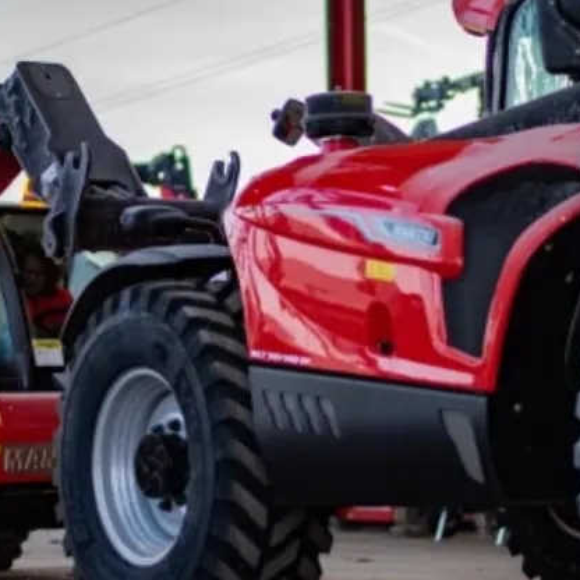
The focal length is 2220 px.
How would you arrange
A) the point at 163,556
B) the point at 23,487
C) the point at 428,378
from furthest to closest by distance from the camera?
the point at 23,487, the point at 163,556, the point at 428,378

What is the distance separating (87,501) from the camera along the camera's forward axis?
21.0 feet

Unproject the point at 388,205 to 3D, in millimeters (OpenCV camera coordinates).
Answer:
(234, -201, 5277)

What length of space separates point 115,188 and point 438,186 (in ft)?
11.5

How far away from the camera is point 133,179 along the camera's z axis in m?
8.69

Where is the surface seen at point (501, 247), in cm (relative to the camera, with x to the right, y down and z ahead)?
(49, -10, 515)

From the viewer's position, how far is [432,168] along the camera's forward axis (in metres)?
5.30

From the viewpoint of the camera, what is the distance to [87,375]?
6410 millimetres

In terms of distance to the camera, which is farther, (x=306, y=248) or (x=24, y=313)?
(x=24, y=313)

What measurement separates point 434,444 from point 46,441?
14.7 ft

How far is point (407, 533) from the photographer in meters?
16.1

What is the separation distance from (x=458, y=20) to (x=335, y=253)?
1582 millimetres

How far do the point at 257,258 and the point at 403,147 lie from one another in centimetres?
51

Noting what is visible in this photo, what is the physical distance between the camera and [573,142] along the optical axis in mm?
5107

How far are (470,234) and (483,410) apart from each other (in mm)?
418

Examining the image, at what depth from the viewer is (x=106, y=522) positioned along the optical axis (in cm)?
636

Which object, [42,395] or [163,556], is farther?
[42,395]

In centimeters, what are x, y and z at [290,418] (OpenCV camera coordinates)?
(0, 33, 565)

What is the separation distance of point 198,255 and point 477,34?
118 cm

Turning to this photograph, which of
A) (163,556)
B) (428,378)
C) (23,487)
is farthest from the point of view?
(23,487)

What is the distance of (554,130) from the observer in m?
5.25

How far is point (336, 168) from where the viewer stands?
5.57 m
